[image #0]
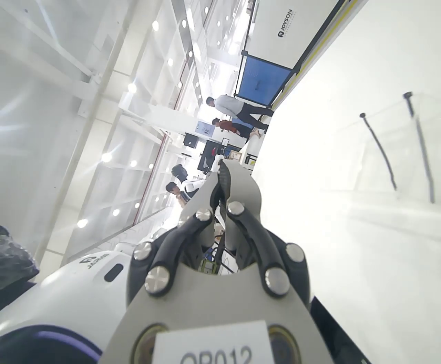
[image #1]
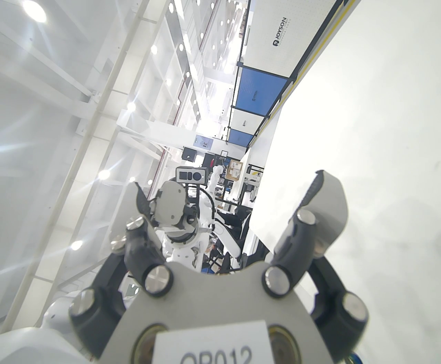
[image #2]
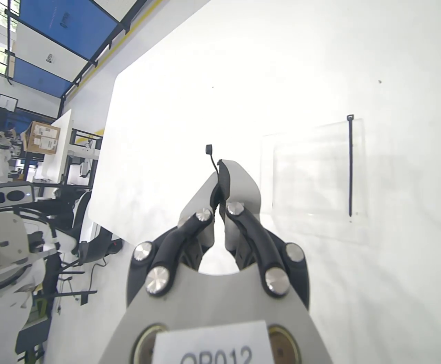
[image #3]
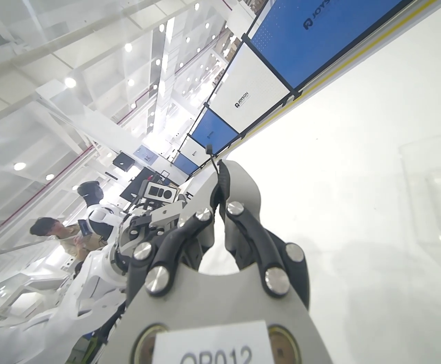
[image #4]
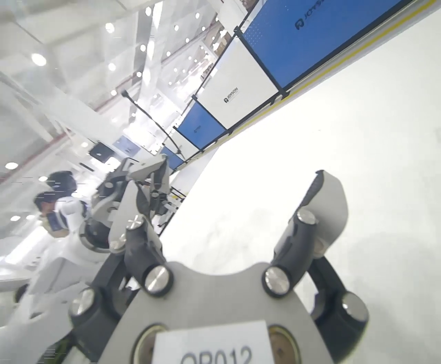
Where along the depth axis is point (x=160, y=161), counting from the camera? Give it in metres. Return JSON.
{"value_m": 0.20}
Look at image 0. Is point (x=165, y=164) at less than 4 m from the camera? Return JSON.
{"value": false}
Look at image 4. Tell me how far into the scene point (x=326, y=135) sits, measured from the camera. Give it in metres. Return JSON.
{"value_m": 0.29}
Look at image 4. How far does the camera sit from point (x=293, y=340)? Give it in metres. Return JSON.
{"value_m": 0.05}
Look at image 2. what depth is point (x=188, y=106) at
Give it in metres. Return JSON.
{"value_m": 0.34}
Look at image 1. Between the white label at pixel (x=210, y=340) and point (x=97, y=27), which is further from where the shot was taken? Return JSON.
{"value": "point (x=97, y=27)"}
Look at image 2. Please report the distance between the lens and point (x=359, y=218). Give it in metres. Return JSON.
{"value_m": 0.15}
